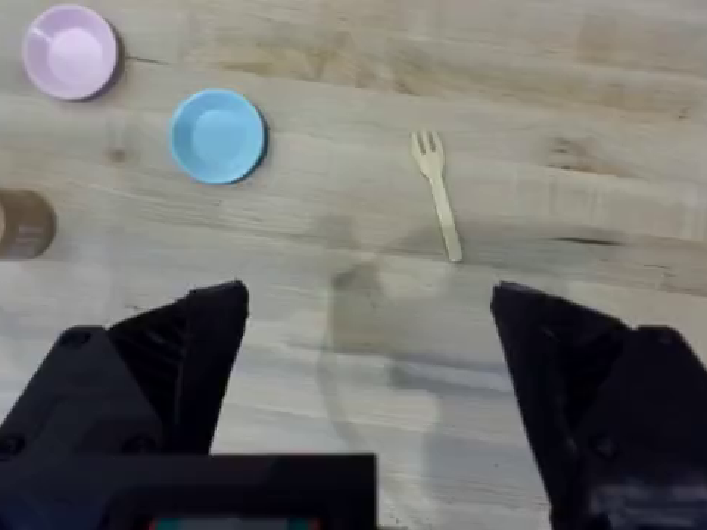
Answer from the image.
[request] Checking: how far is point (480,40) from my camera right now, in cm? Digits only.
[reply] 45.6
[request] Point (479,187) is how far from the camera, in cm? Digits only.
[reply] 45.8
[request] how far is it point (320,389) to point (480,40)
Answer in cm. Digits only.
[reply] 33.0
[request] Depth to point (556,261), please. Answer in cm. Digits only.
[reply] 45.8
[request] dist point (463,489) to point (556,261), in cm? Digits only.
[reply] 21.2
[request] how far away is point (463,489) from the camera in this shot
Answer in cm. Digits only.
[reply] 46.4
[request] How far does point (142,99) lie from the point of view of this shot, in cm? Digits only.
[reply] 46.3
